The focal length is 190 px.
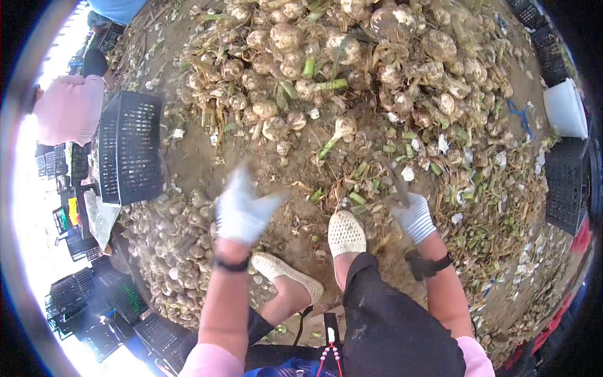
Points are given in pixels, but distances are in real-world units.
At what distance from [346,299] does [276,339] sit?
25.11 inches

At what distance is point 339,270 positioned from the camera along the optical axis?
17.50 inches

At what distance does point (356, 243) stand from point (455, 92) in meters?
0.415

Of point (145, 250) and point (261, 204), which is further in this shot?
point (145, 250)

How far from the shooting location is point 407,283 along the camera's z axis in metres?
0.477

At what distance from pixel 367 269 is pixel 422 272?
0.137 meters

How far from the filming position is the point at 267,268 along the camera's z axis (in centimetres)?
51.2

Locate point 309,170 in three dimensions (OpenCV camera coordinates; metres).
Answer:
(0.000, -0.045, 0.491)

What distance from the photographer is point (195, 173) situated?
0.591 meters

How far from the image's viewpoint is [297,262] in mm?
543

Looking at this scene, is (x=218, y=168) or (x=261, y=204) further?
(x=218, y=168)

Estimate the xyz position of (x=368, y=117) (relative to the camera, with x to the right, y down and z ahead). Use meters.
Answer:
(0.147, -0.174, 0.438)

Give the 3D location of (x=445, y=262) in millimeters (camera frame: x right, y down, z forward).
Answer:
(257, 140, 277)

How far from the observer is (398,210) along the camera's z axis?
340 millimetres

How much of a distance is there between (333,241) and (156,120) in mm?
821

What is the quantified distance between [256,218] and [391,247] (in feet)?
1.204

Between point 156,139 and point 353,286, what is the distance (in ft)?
2.807

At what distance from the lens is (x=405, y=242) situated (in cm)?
46.1

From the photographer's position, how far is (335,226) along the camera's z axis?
0.456m

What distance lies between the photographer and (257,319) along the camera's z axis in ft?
1.272
